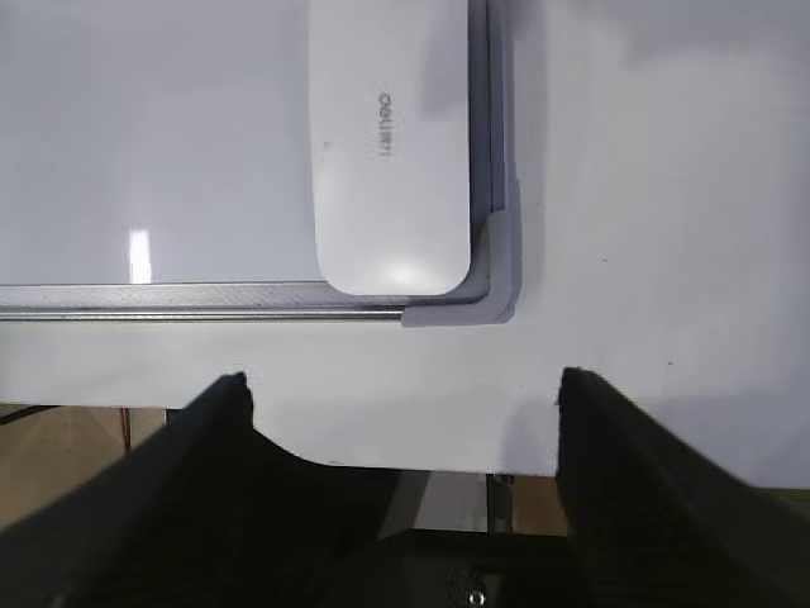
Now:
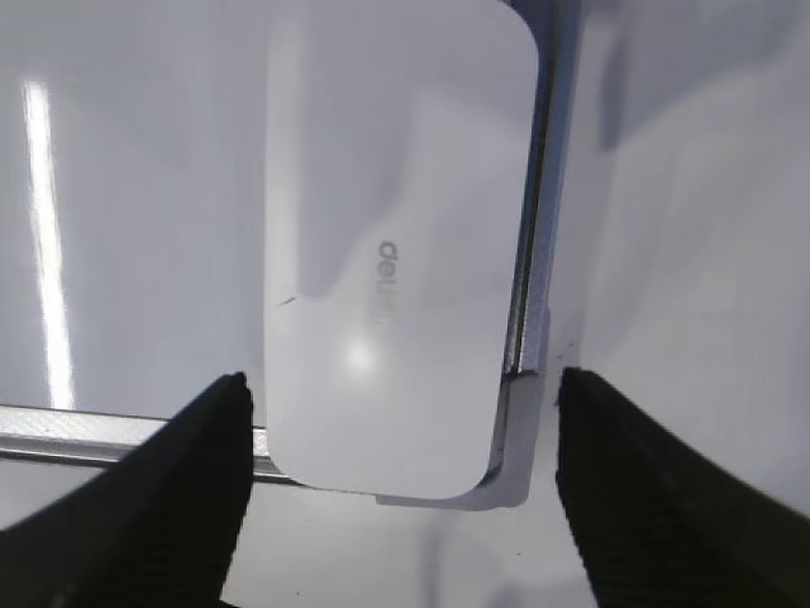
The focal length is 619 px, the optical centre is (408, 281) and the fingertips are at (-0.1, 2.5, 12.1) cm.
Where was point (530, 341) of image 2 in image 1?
[500, 185]
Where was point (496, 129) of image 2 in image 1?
out of view
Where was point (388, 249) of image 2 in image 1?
[385, 99]
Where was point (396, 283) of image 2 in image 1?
[392, 122]
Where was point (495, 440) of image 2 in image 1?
[479, 261]
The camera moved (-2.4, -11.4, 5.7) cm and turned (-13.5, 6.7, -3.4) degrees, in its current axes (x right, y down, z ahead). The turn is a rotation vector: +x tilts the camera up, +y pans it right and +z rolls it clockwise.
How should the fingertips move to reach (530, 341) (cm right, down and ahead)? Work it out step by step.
In image 1: (500, 185)
Lens distortion: small
With the camera's turn undone = (500, 185) rotated by (13.5, -6.7, 3.4) degrees = (441, 33)
Shift in y = 33 − 341 = -308 px
Pixels from centre = 33 − 281 = -248 px
Depth = (focal length × move down − pixels from centre × move ahead) / shift = (619 × (-11.4) − (-248) × 5.7) / (-308) = (-7056.6 − (-1413.6)) / (-308) = -5643 / (-308) = 18.3 cm
Right of the camera = (x − centre x) × depth / focal length = (530 − 408) × 18.3 / 619 = 3.6 cm
Down from the camera = (y − centre y) × depth / focal length = (341 − 281) × 18.3 / 619 = 1.8 cm
Offset = (right, down, depth) − fingertips = (3.6, 1.8, 18.3) − (-0.1, 2.5, 12.1) = (3.7, -0.7, 6.2) cm
If I closed now, would that point be between the fingertips? no
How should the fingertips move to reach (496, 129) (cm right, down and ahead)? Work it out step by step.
In image 1: out of view, so can't triangulate
Depth by eye ≈ 14.2 cm
Right of the camera = (x − centre x) × depth / focal length = (496 − 408) × 14.2 / 619 = 2.0 cm
Down from the camera = (y − centre y) × depth / focal length = (129 − 281) × 14.2 / 619 = -3.5 cm
Offset = (right, down, depth) − fingertips = (2.0, -3.5, 14.2) − (-0.1, 2.5, 12.1) = (2.1, -6.0, 2.1) cm
If I closed now, would that point be between the fingertips? no
